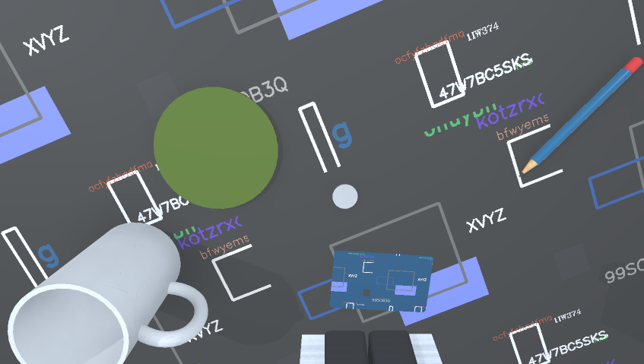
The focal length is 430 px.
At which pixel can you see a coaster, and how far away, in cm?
[216,147], 33.6 cm

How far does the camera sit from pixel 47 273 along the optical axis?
36.0cm

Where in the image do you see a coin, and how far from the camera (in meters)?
(344,196), 0.352 meters

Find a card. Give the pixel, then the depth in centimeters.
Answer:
(380, 281), 37.2 centimeters

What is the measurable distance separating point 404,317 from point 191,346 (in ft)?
0.632

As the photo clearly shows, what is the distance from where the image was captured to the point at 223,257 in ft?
1.189

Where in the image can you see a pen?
(583,113)

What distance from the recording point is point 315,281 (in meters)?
0.371

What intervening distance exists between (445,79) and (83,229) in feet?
1.043

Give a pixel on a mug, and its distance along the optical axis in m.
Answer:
[120, 282], 0.270 m

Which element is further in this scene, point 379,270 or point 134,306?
point 379,270

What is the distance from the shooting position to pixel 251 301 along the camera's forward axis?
0.373 metres

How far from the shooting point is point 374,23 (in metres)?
0.323

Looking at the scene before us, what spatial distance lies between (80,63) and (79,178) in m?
0.090

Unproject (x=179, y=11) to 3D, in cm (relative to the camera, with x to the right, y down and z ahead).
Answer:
(-10.5, -12.6, 31.6)

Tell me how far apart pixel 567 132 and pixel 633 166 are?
7.2cm

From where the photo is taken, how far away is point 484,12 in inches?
12.75

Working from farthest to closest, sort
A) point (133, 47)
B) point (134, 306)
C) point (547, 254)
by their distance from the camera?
point (547, 254)
point (133, 47)
point (134, 306)

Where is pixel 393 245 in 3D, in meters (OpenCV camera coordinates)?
(0.061, 0.054, 0.365)

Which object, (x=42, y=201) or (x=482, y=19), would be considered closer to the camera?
(x=482, y=19)

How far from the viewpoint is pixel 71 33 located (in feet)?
1.039

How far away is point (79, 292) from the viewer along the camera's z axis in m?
0.325
